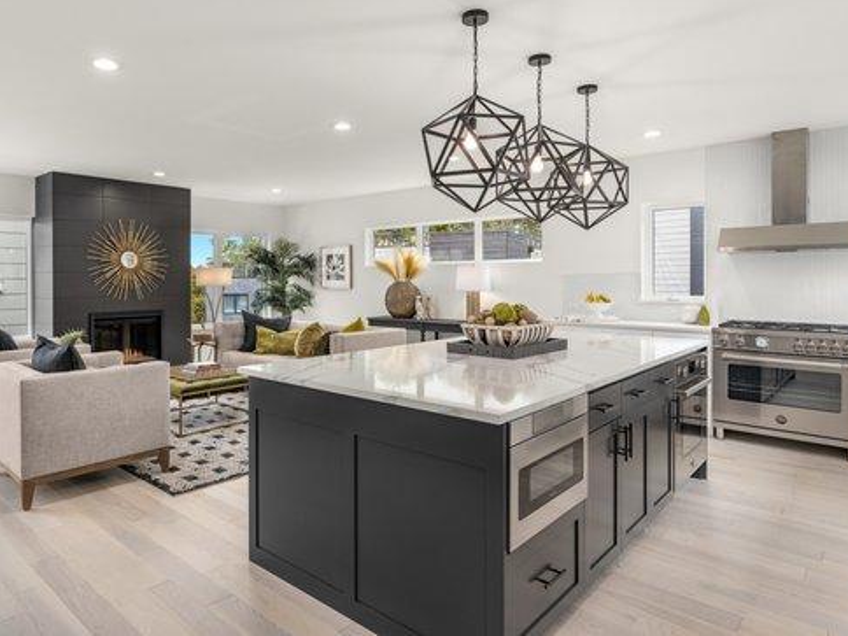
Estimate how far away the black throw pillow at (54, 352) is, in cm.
357.0
